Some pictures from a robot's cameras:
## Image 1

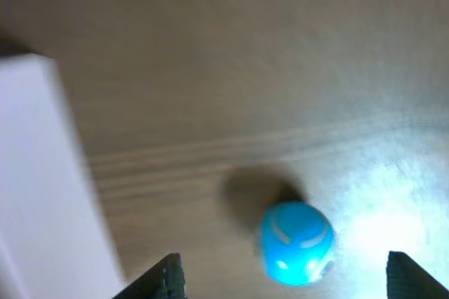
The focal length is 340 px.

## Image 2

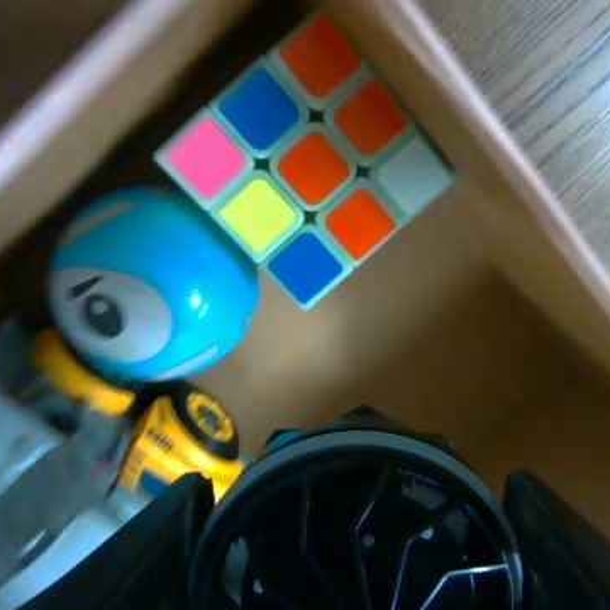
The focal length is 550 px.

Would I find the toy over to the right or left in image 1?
right
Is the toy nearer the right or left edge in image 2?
left
